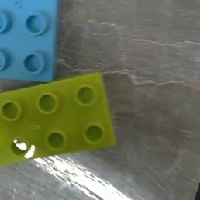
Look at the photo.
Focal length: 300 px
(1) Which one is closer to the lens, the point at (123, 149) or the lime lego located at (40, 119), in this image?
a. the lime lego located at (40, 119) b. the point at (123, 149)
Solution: a
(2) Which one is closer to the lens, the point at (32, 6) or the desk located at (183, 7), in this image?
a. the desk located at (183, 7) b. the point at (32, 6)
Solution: b
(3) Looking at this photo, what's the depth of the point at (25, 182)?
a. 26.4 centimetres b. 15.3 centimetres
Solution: b
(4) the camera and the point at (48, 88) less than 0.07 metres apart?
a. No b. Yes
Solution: a
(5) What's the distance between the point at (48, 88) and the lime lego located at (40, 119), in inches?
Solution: 0.5 inches
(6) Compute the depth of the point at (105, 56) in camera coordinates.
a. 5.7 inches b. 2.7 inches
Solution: a
